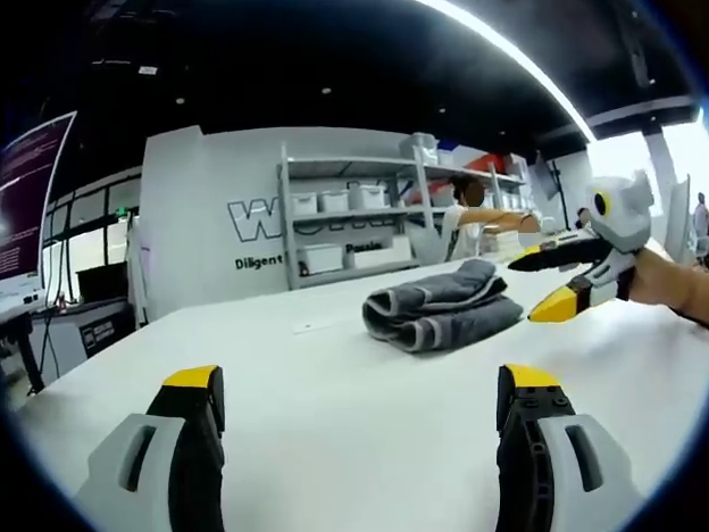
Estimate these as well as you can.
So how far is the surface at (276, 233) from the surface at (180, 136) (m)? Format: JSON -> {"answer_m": 1.78}
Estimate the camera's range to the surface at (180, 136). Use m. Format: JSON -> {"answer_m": 1.99}
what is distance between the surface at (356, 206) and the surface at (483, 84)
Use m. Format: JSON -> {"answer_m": 2.36}
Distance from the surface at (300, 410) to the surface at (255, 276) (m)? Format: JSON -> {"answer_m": 2.55}
